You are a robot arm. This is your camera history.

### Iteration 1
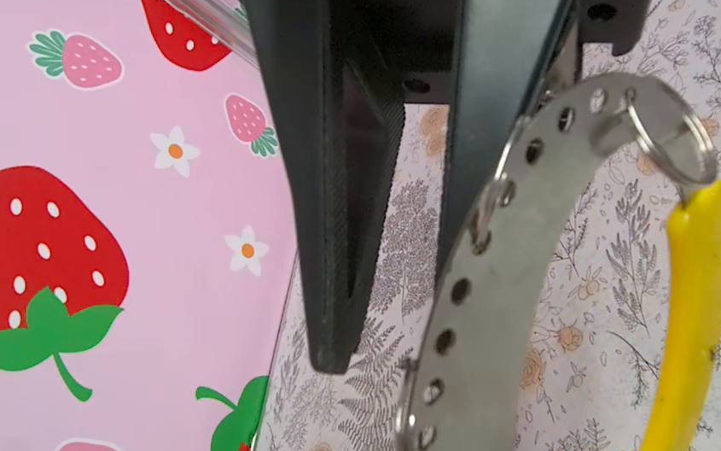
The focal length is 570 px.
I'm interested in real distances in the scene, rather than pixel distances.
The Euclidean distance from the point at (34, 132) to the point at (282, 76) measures 0.619 m.

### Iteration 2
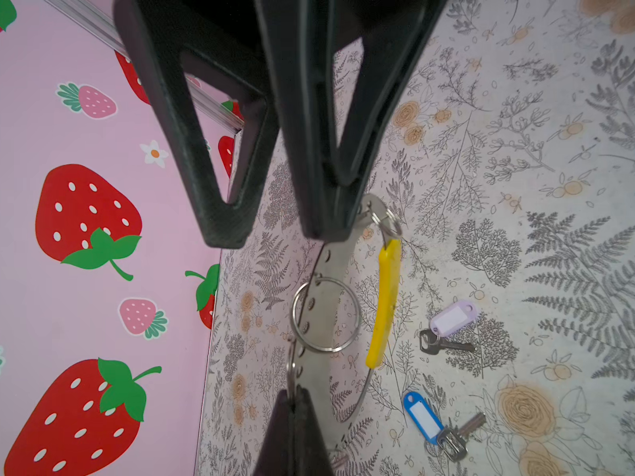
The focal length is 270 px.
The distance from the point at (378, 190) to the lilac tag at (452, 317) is 0.190 m.
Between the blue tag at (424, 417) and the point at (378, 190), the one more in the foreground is the blue tag at (424, 417).
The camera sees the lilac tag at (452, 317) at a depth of 0.295 m.
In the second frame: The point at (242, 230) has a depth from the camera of 0.096 m.
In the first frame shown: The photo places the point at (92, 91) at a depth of 0.690 m.
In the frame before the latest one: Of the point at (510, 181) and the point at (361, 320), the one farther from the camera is the point at (361, 320).
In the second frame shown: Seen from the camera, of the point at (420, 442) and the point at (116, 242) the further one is the point at (116, 242).
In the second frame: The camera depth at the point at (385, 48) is 0.080 m.
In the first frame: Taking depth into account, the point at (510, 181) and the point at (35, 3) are 0.732 m apart.
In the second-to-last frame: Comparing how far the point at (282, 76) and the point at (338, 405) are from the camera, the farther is the point at (338, 405).
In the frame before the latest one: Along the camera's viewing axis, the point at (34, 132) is 0.638 m out.
